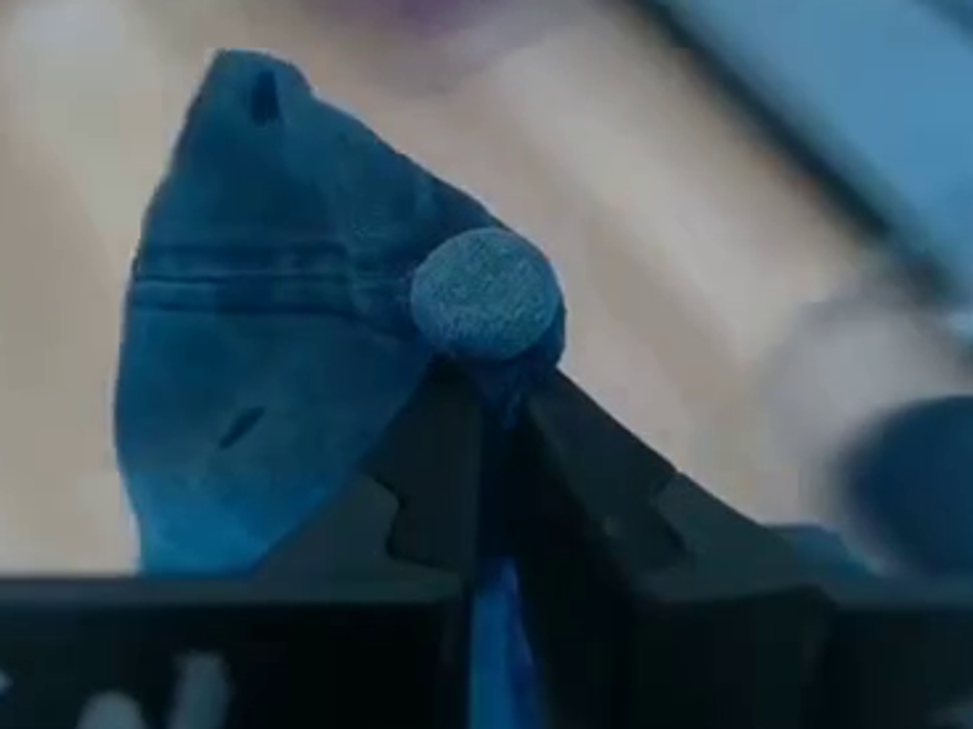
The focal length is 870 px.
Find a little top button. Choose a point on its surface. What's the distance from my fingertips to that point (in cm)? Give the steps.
Where the fingertips would meet: pixel (495, 419), depth: about 10.9 cm
Little top button: pixel (483, 284), depth: about 10.3 cm
Forward = object depth - fingertip depth = 10.3 - 10.9 = -0.6 cm
Right of the fingertips: about -0.2 cm
Down from the fingertips: about -1.7 cm
Distance = sqrt(forward^2 + right^2 + down^2) = sqrt((-0.6)^2 + (-0.2)^2 + (-1.7)^2) = 1.8 cm
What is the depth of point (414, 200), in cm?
12.9
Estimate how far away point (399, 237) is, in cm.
12.8
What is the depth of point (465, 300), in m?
0.102
